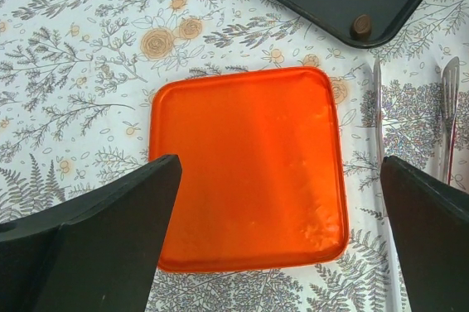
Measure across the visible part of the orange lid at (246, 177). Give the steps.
Physical size ≈ 19.1 cm
Edge pixels: (237, 74), (255, 268)
Apparent size = √((255 − 237)² + (268 − 74)²) = 195 px
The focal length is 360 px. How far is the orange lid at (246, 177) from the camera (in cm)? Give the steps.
Distance = focal length × physical size / apparent size = 360 × 19.1 / 195 = 35.3 cm
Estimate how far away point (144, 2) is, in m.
0.417
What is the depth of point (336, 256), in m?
0.309
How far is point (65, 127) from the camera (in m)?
0.384
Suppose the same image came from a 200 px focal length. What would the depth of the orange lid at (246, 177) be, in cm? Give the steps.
Distance = focal length × physical size / apparent size = 200 × 19.1 / 195 = 19.6 cm
